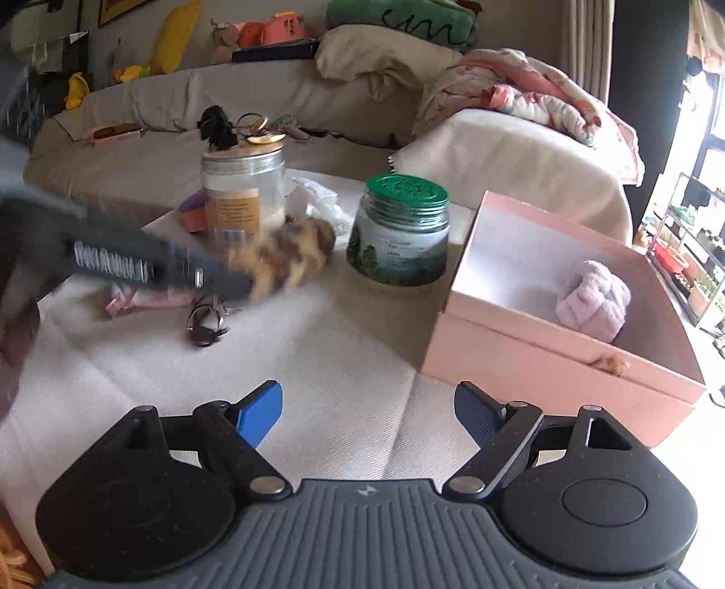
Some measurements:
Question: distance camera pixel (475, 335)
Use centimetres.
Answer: around 18.3 cm

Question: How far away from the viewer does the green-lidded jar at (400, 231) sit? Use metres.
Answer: around 0.242 m

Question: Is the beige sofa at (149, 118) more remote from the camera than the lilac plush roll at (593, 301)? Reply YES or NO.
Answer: YES

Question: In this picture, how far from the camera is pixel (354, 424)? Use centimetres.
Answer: around 18.7 cm

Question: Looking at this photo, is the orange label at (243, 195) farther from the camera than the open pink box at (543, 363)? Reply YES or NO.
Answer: YES

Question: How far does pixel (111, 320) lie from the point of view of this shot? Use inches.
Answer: around 8.8 in

